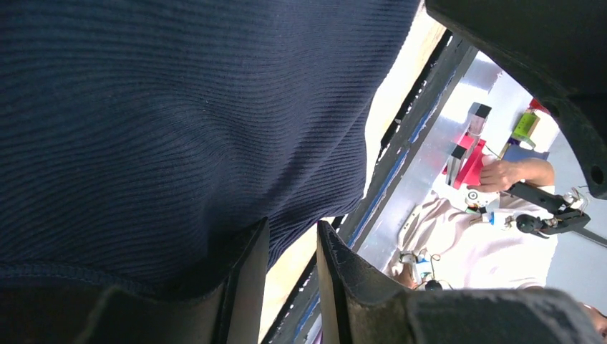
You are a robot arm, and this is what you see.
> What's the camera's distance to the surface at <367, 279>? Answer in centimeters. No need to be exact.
I'd say 8 cm.
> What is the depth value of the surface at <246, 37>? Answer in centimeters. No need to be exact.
About 8 cm.
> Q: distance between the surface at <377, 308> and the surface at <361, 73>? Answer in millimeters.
111 mm
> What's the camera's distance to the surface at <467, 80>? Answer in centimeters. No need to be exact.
The surface at <467, 80> sits about 42 cm away.
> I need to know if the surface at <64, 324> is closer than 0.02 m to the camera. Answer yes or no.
no
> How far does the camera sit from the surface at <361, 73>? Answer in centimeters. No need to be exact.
Depth: 13 cm.
